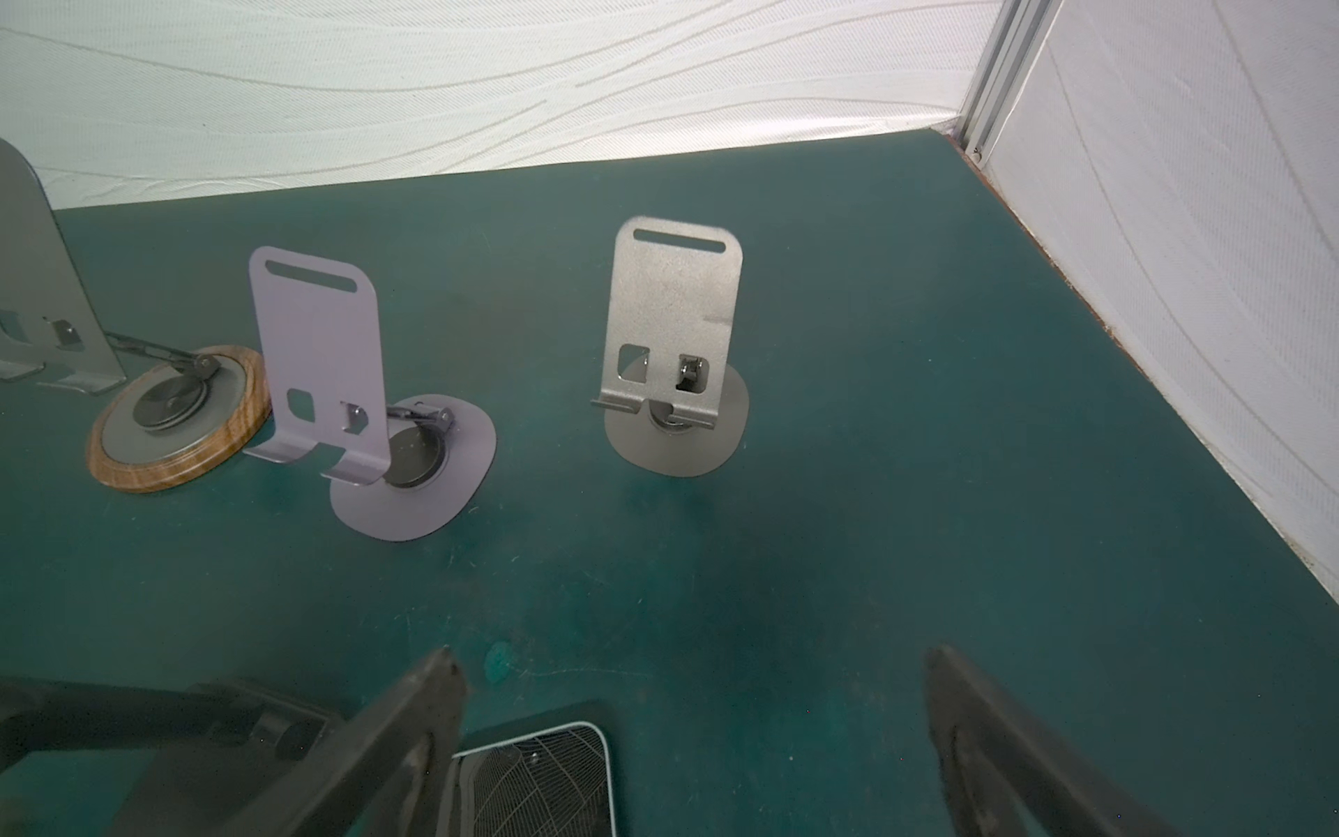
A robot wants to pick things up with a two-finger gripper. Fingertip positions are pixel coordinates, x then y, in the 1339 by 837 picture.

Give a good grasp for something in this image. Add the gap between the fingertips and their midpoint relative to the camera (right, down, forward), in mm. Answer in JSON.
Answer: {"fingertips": [[589, 296], [763, 302]], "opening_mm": 84, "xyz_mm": [-6, -47, 226]}

